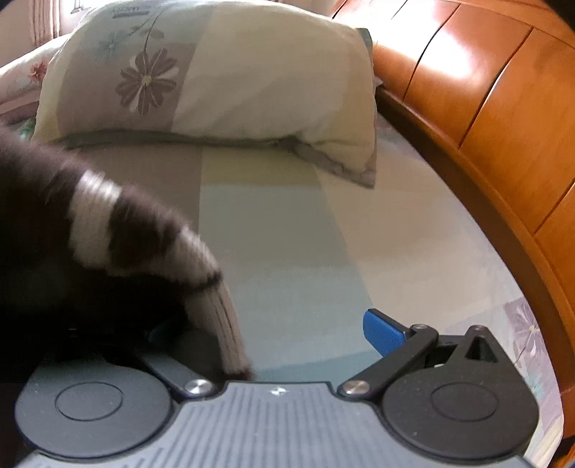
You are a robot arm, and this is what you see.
### Relative to the camera, is the point at x=337, y=229 farther off than the point at x=260, y=360?
yep

### Hey, which is nearer the camera, the point at x=373, y=431 or the point at x=340, y=242?
the point at x=373, y=431

### Does the point at x=367, y=360 fall at a range of less than 110 millimetres from the camera?
nope

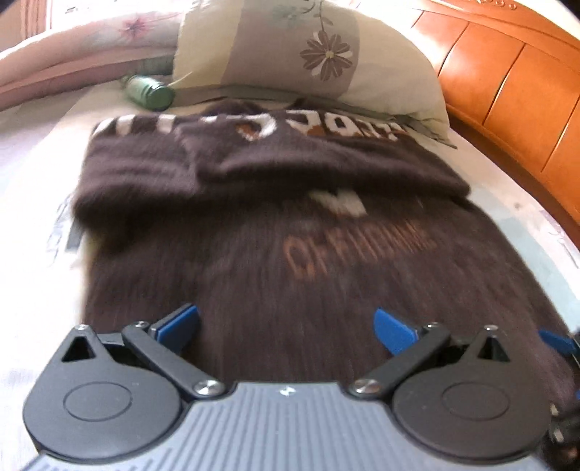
### Relative to the camera, is the point at x=152, y=68 farther off than the point at x=145, y=31?
yep

### Hey, which is nearer the camera, the point at x=415, y=111 or the point at x=413, y=394?
the point at x=413, y=394

### Does the point at x=193, y=246 fall at a range of less than 90 millimetres from the camera?
nope

